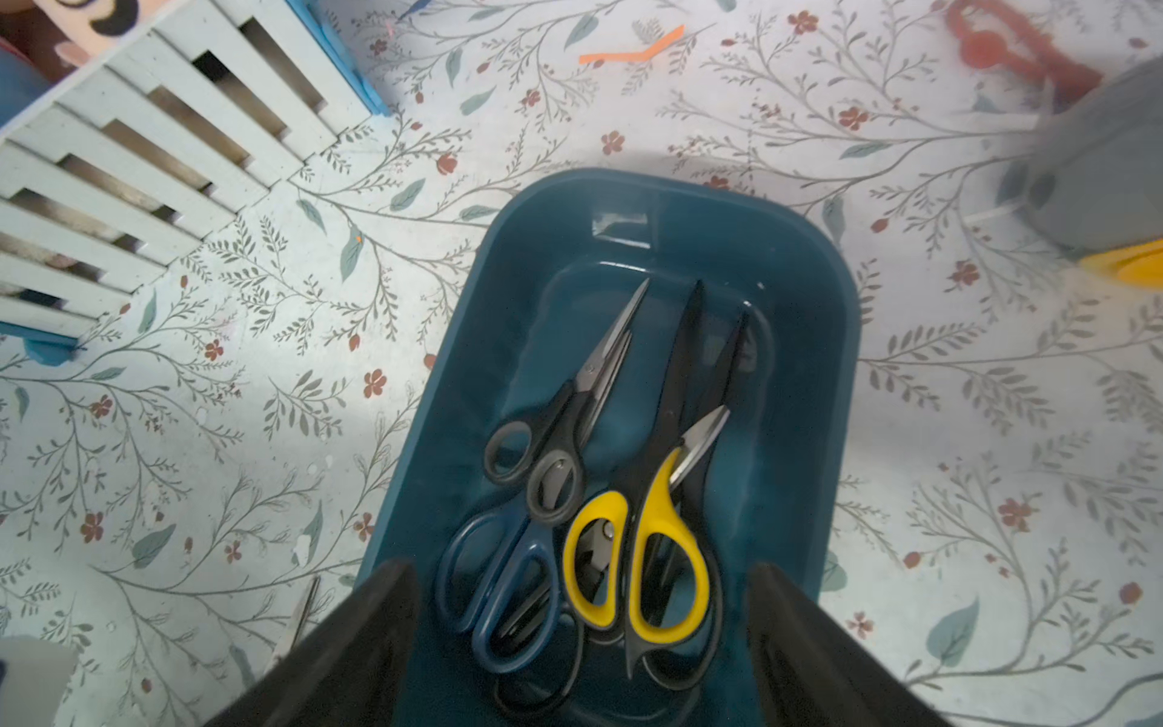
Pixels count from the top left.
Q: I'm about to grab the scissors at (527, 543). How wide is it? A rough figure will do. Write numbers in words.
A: Six centimetres.
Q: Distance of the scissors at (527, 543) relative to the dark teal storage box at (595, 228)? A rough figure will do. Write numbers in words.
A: Sixteen centimetres.
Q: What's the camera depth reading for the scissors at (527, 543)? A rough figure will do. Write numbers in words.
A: Twenty-one centimetres.
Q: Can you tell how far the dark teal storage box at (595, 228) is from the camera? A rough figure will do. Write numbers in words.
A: Twenty-three centimetres.
